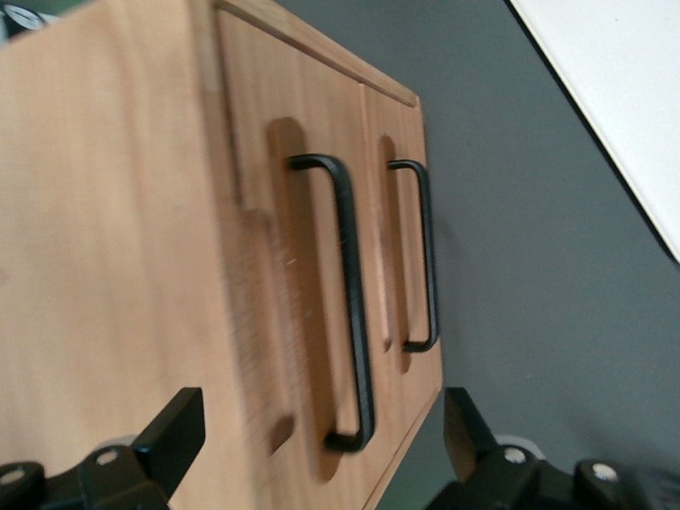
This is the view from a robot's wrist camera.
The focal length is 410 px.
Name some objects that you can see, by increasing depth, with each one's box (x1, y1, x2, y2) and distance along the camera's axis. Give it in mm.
1. wooden cabinet: [0, 0, 441, 510]; 169 mm
2. white board: [511, 0, 680, 261]; 362 mm

